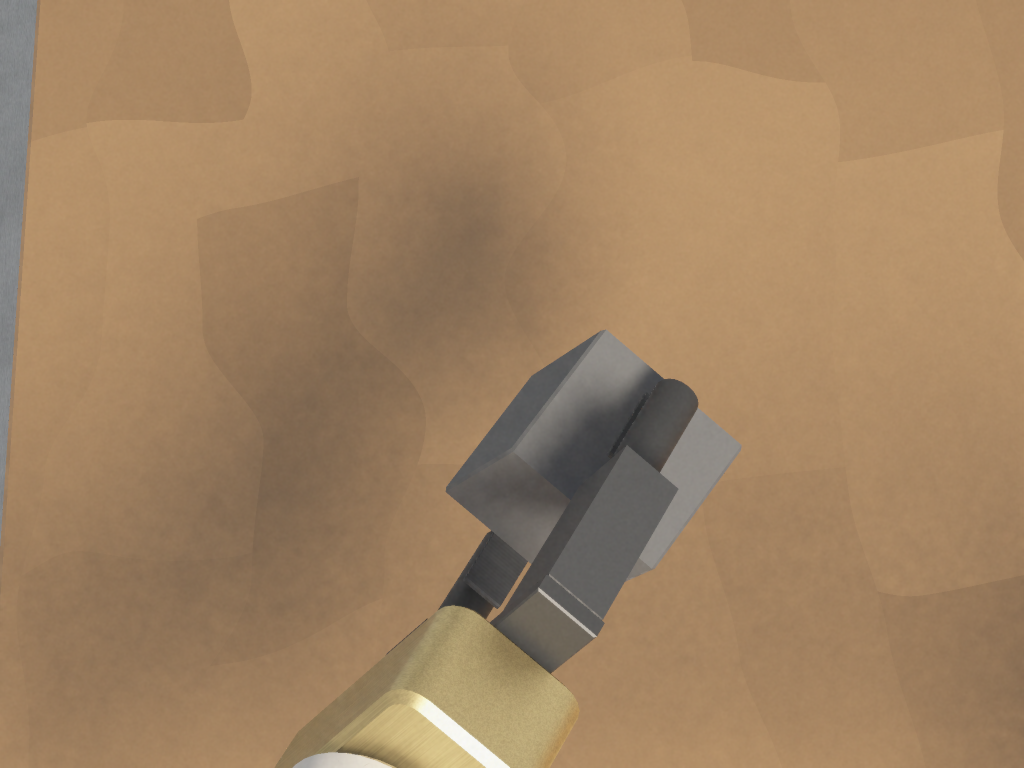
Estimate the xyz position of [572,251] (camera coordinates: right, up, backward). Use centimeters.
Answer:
(2.1, 4.6, -114.7)

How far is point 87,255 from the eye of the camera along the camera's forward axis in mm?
1184

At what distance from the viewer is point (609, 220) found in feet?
3.78

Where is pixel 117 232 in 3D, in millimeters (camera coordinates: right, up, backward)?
(-143, 55, -1189)

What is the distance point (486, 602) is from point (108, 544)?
0.23 metres

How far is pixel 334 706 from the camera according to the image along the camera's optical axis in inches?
32.37

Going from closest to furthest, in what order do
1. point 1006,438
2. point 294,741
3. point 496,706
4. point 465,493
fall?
point 496,706
point 294,741
point 465,493
point 1006,438

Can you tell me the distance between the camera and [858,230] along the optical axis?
3.712 feet

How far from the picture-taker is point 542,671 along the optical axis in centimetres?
79.0

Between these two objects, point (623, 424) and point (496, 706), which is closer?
point (496, 706)

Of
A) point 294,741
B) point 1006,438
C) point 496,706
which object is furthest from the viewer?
point 1006,438

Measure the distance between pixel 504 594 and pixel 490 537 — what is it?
1.8 cm

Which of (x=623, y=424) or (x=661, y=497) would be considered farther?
(x=623, y=424)

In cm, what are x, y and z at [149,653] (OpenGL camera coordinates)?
(-11.8, -8.8, -106.9)

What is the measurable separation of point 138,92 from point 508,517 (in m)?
0.39

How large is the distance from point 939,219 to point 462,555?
0.21m

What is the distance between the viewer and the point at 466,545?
1.07 meters

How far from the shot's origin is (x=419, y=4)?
1237mm

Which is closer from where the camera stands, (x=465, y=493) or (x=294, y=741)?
(x=294, y=741)

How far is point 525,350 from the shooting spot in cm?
112.2

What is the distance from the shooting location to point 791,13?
1.20 m

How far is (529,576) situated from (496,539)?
0.360 ft

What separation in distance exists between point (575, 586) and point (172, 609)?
31.9cm
